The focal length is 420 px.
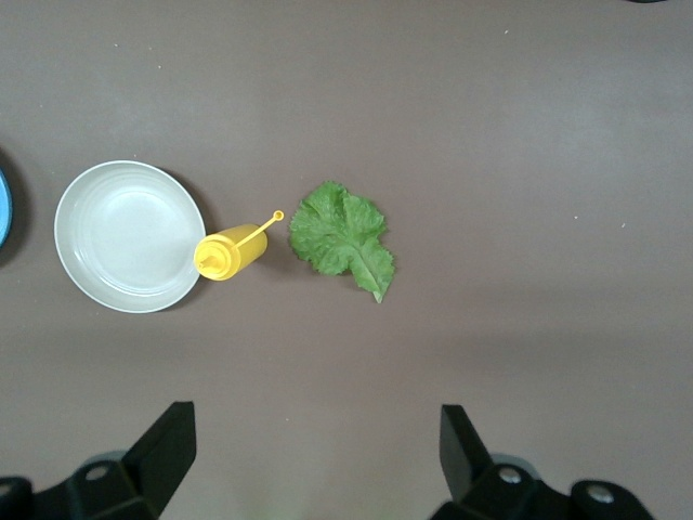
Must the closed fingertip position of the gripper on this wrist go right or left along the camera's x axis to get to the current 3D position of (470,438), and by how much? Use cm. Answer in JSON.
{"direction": "right", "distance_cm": 4.7}

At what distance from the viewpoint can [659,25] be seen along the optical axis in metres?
0.504

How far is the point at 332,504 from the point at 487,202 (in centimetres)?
49.9

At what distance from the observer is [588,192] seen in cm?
54.2

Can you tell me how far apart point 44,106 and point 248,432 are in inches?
20.34

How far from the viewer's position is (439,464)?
61.8 cm

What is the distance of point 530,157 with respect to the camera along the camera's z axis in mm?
534

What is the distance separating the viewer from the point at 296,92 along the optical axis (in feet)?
1.719

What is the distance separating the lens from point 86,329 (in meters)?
0.586

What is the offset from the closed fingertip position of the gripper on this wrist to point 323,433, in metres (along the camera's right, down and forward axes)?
(-0.027, 0.192, 0.447)

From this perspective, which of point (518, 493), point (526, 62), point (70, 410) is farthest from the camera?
point (70, 410)

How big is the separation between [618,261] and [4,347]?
0.863 m

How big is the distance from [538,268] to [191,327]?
1.584 feet

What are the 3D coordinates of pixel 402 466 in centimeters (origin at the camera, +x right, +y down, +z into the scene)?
(7.9, 30.4, 61.9)

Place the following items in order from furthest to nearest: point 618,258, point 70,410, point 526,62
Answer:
point 70,410, point 618,258, point 526,62

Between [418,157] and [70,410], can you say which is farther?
[70,410]

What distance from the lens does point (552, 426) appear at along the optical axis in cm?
60.3

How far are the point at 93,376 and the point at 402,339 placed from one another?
0.446m

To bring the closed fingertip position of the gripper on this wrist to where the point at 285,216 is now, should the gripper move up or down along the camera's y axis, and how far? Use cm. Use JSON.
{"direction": "up", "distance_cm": 12.0}

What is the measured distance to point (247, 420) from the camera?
60.9 centimetres

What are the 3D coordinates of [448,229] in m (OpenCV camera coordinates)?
(0.131, -0.043, 0.553)

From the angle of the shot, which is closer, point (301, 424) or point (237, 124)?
point (237, 124)

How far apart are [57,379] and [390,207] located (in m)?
0.536

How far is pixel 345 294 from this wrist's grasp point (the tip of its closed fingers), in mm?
408

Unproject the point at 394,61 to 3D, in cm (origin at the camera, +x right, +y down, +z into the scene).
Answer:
(5.6, -24.8, 51.5)

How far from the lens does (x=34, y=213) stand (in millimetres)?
557
